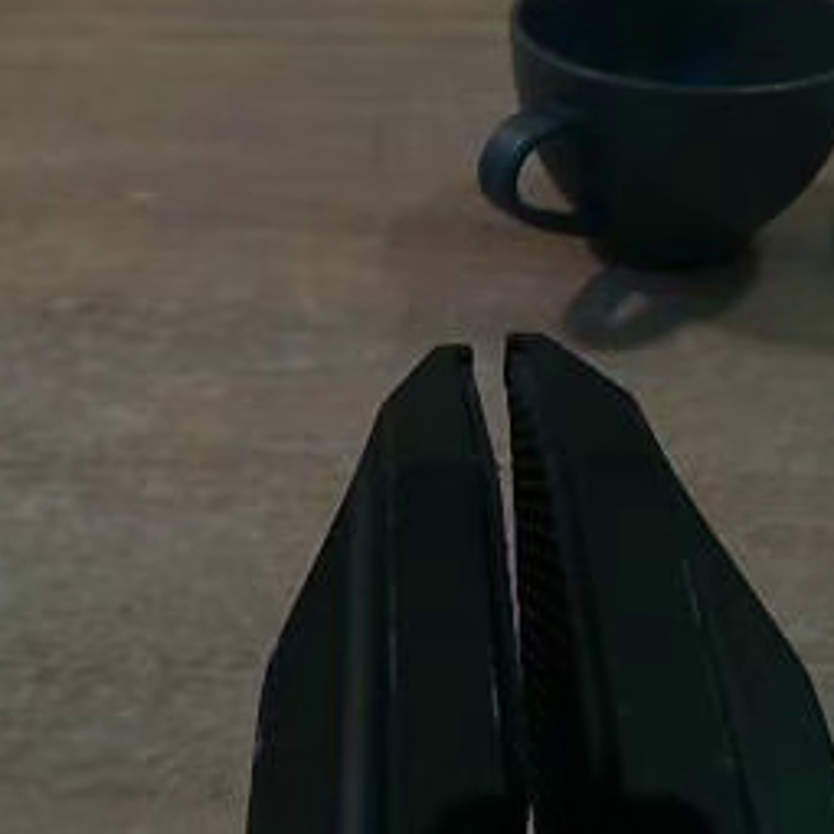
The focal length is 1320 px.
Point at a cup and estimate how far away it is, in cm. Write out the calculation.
Location: (629, 83)
Endpoints: (517, 80), (830, 149)
Apparent size = √((830 - 517)² + (149 - 80)²) = 321 px
Actual size ≈ 7.7 cm
Depth = focal length · actual size / apparent size = 1320 · 7.7 / 321 = 31.7 cm
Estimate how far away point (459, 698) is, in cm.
6.7
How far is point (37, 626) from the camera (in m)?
0.243
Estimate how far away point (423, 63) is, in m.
0.494
